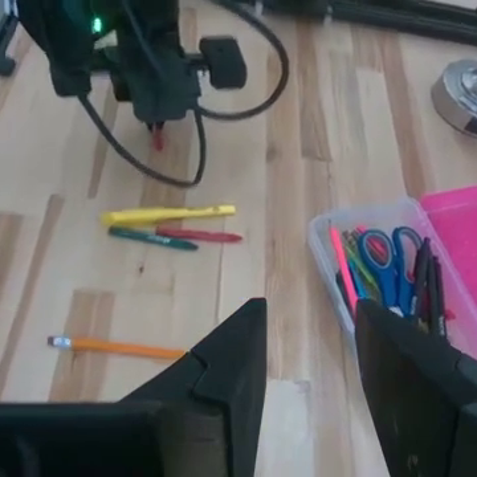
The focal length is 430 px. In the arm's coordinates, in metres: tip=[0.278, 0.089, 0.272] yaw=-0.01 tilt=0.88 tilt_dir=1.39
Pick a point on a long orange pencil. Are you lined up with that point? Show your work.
Long orange pencil: at (94, 345)
Where the gripper would land if it went straight down: (215, 428)
Error right in the picture ≈ -0.109 m
Error up in the picture ≈ 0.065 m
Picture right, in the arm's axes = (cos(yaw), sin(yaw)) = (cos(-0.01), sin(-0.01)) = (1.000, -0.010)
Picture up, in the arm's axes = (-sin(yaw), cos(yaw)) = (0.010, 1.000)
Move = error right × picture right + error up × picture up = -0.109 × (1.000, -0.010) + 0.065 × (0.010, 1.000) = (-0.108, 0.066) m
Goal = tip + move = (0.278, 0.089) + (-0.108, 0.066) = (0.170, 0.155) m
Length of the move = √((-0.108)² + 0.066²) = 0.127 m
Lined up (within 0.02 m)? 0.127 ≥ 0.02, so no
